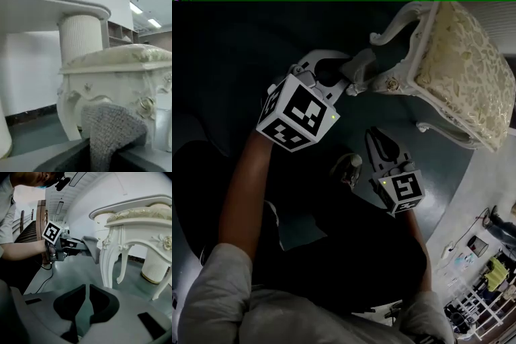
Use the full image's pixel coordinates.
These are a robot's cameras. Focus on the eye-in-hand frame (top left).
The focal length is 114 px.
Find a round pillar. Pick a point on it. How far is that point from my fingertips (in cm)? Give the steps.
Where the fingertips would meet: pixel (104, 136), depth: about 11.0 cm
Round pillar: pixel (82, 37), depth: about 62.5 cm
Forward = object depth - fingertip depth = 62.5 - 11.0 = 51.5 cm
Right of the fingertips: about -8.7 cm
Down from the fingertips: about -31.6 cm
Straight-line distance = sqrt(forward^2 + right^2 + down^2) = sqrt(51.5^2 + (-8.7)^2 + (-31.6)^2) = 61.0 cm
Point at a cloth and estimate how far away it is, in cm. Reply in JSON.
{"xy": [112, 125], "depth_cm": 9.0}
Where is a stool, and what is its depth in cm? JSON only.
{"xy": [120, 79], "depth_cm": 17.6}
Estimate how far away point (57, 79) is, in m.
1.018
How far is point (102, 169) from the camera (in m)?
0.087
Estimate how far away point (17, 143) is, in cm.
55.6
